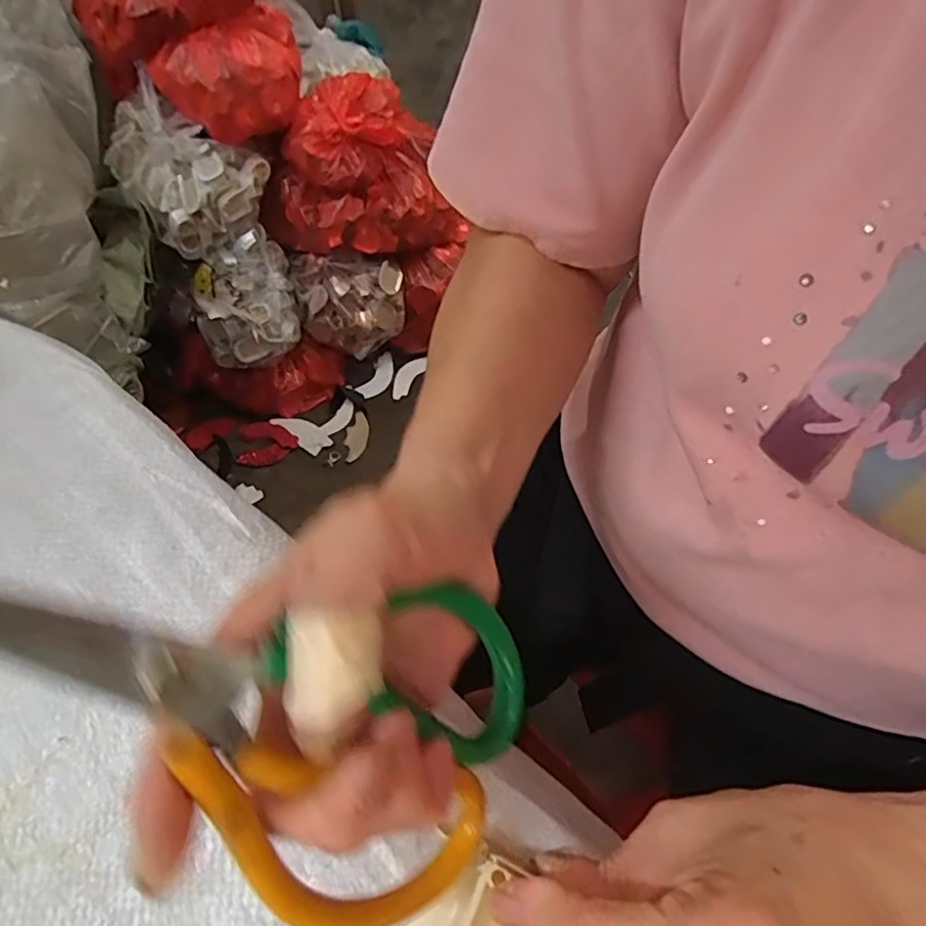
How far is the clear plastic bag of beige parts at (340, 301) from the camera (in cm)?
107.0
